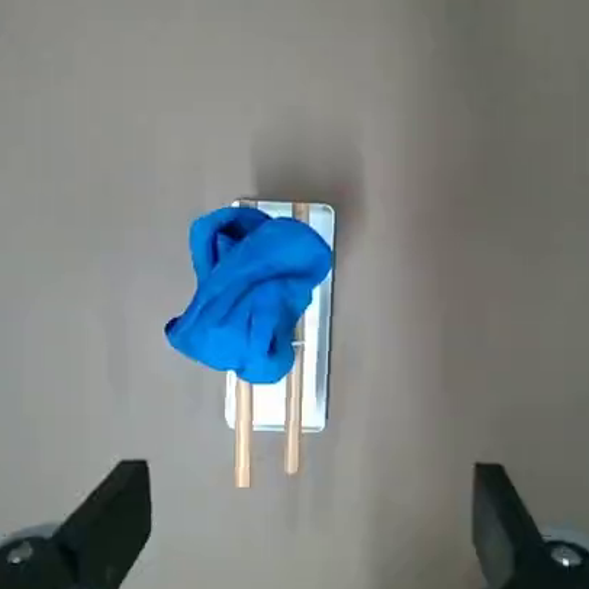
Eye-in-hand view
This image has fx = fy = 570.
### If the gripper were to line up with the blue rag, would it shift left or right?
left

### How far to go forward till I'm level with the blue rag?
around 265 millimeters

